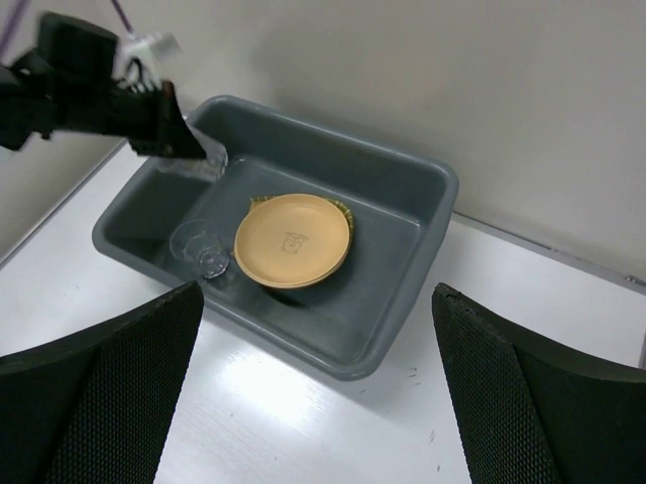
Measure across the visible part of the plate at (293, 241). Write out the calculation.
Actual size ≈ 20.4 cm
Opposite edges: (235, 240), (349, 240)
Size in the image = 349 - 235 = 114 px
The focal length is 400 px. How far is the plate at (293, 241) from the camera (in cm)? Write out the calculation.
Depth = focal length × actual size / size in the image = 400 × 20.4 / 114 = 71.6 cm
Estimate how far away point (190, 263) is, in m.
0.752
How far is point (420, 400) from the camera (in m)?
0.602
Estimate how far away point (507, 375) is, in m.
0.084
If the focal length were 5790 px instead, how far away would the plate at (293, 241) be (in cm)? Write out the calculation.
Depth = focal length × actual size / size in the image = 5790 × 20.4 / 114 = 1036.1 cm
